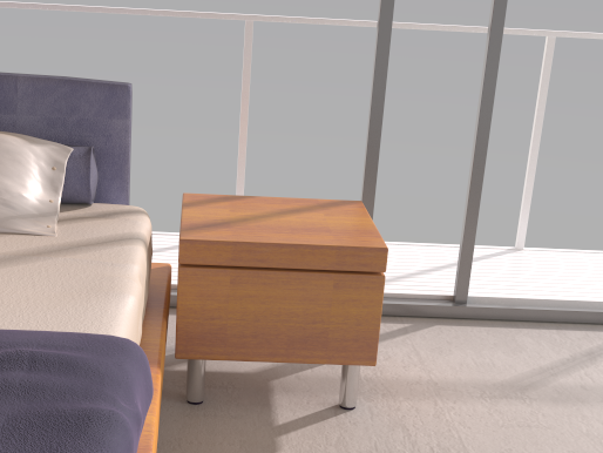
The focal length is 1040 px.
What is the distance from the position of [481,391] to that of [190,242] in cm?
118

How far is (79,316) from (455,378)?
1.66 meters

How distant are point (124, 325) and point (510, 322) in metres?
2.22

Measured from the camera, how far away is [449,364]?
377 cm

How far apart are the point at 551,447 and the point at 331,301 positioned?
81 cm

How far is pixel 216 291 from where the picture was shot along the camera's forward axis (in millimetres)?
3128

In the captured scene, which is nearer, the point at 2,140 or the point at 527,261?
the point at 2,140

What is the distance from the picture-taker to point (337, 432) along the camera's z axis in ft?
10.4

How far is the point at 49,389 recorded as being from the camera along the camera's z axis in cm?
194

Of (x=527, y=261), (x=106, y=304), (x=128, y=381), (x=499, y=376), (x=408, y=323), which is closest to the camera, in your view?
(x=128, y=381)

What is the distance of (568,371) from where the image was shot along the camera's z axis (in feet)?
12.4

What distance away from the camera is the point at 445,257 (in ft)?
15.7

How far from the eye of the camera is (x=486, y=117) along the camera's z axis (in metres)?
4.04

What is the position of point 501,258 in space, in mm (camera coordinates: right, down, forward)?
(913, 151, 4826)

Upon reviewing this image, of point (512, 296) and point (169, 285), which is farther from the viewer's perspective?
point (512, 296)

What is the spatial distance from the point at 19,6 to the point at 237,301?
2042 mm

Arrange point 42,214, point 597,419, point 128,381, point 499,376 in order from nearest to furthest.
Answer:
point 128,381, point 42,214, point 597,419, point 499,376

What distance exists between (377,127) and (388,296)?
715 millimetres

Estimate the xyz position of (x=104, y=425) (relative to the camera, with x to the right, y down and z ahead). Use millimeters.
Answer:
(-352, 356, 1829)

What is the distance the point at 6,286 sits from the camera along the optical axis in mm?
2560

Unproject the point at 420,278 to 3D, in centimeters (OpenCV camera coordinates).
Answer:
(50, 22, 445)

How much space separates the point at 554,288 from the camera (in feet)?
14.6

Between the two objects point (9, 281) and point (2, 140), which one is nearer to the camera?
point (9, 281)
